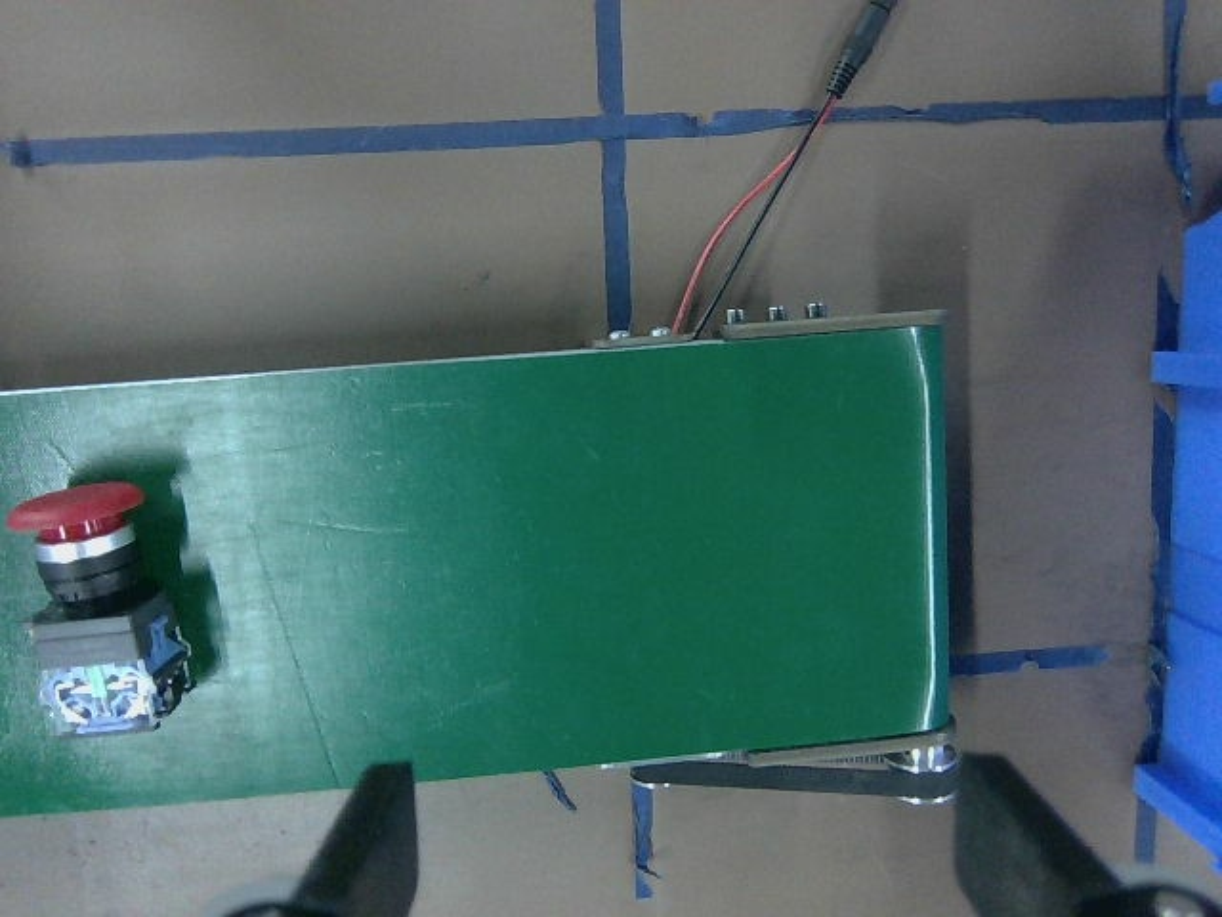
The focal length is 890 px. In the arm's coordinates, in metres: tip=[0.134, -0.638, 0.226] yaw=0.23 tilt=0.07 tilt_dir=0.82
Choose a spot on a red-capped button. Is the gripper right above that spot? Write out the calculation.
Red-capped button: pixel (73, 514)
Spot straight below the gripper: (625, 587)
Gap right in the image ≈ -0.179 m
Gap up in the image ≈ 0.035 m
Image right, in the arm's axes = (cos(yaw), sin(yaw)) = (cos(0.23), sin(0.23)) = (0.974, 0.228)
Image up, in the arm's axes = (-sin(yaw), cos(yaw)) = (-0.228, 0.974)
Move = gap right · image right + gap up · image up = -0.179 · (0.974, 0.228) + 0.035 · (-0.228, 0.974) = (-0.182, -0.007) m
New position = tip + move = (0.134, -0.638) + (-0.182, -0.007) = (-0.048, -0.645) m
Length of the move = √((-0.182)² + (-0.007)²) = 0.182 m
Lined up (within 0.02 m)? 0.182 ≥ 0.02, so no
